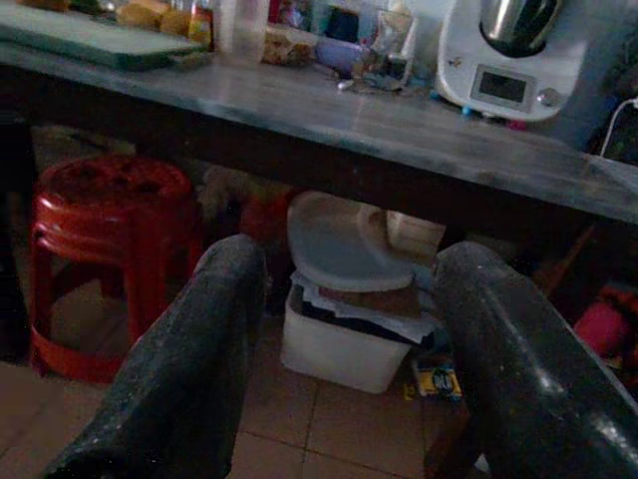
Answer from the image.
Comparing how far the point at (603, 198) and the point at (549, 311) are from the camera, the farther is the point at (603, 198).
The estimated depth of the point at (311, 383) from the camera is 98.4 centimetres.
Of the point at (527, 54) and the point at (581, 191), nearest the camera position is the point at (581, 191).
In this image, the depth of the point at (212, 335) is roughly 6.4 centimetres.
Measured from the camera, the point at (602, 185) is 52.4 centimetres away.
